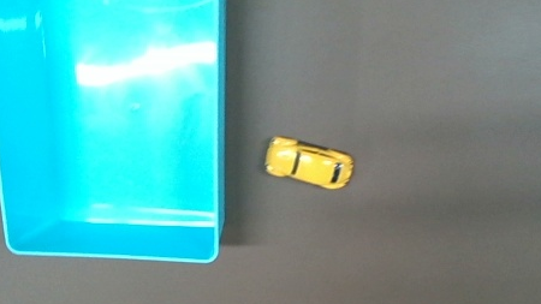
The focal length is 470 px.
### What is the true length of the car, not its size in pixels? A rough figure will do. Tell me briefly.
Approximately 11 centimetres.

### Work out how far the car is from the camera's viewpoint. A rough figure will do. Answer in a sentence.
I'd estimate 56 centimetres.

### What's the car's width? A rough figure will do. Answer in a sentence.
It's about 5 centimetres across.

